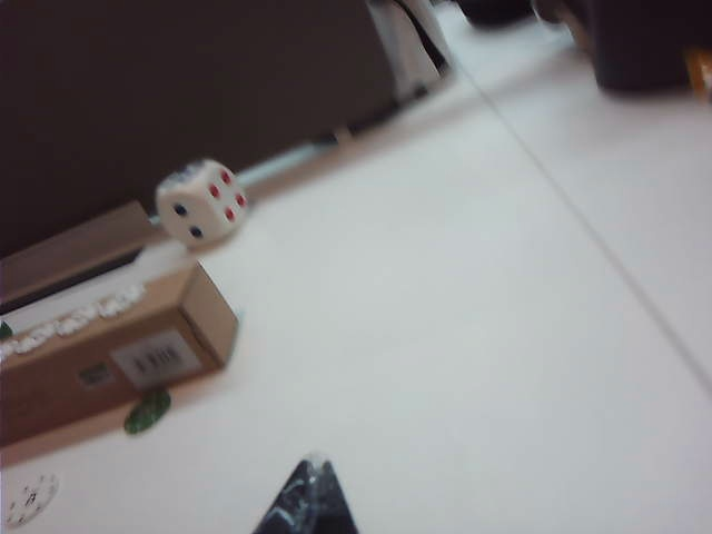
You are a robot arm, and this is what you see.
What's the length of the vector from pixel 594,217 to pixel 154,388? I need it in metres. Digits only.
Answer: 0.363
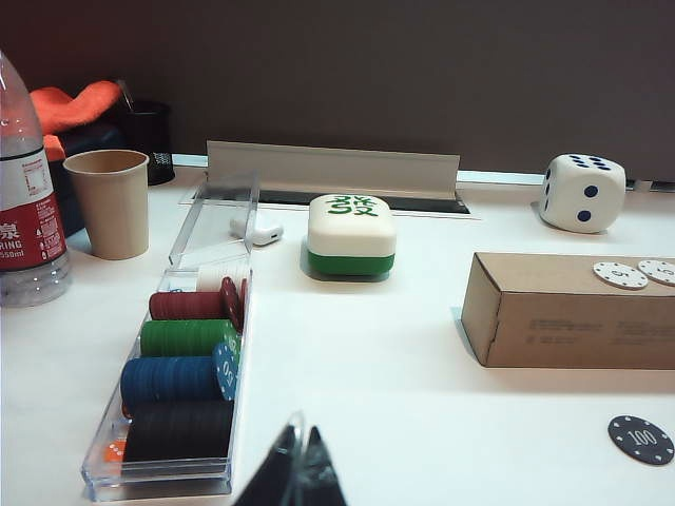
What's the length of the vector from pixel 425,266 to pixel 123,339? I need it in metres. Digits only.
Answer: 0.295
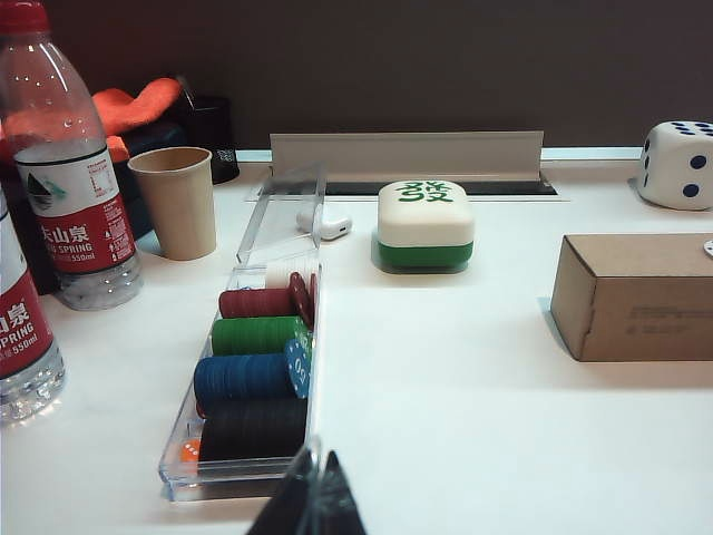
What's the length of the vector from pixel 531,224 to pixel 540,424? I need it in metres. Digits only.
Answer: 0.290
